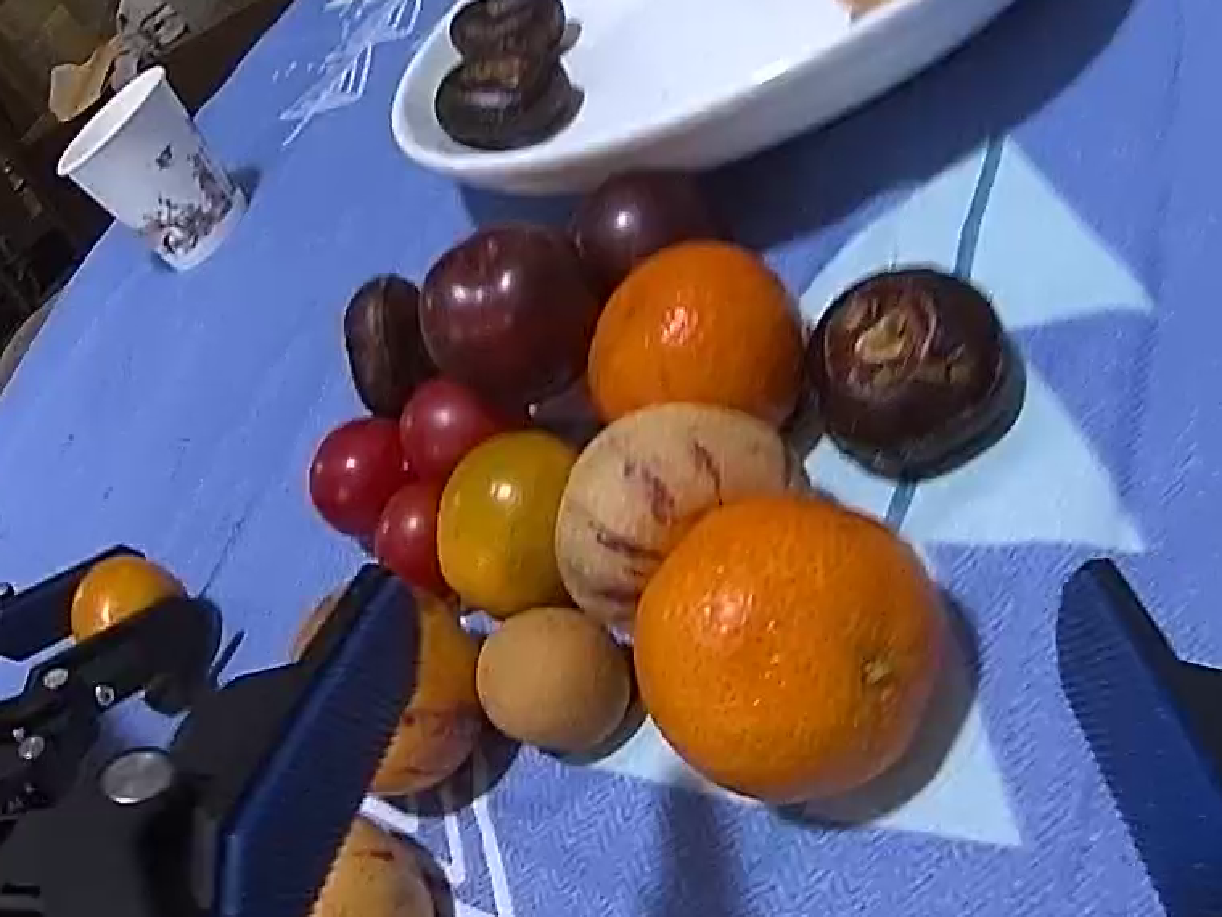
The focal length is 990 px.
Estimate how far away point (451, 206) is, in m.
0.34
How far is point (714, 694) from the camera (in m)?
0.13
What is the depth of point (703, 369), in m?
0.18
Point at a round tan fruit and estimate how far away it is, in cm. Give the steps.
Position in the image: (669, 464)
Opposite edges: (560, 572), (747, 415)
Apparent span = √((747 - 560)² + (572 - 415)²) = 244 px
Real span ≈ 4.1 cm
Depth = focal length · real span / apparent span = 990 · 4.1 / 244 = 16.6 cm
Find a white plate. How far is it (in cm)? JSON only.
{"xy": [714, 42], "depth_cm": 31.3}
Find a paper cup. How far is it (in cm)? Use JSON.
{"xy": [142, 158], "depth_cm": 39.6}
